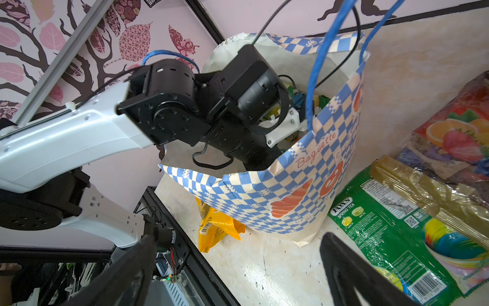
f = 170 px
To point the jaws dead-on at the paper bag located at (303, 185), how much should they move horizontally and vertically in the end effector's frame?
right 6.5 centimeters, down 2.2 centimeters

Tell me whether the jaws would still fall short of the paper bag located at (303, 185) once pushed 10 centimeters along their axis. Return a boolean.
false

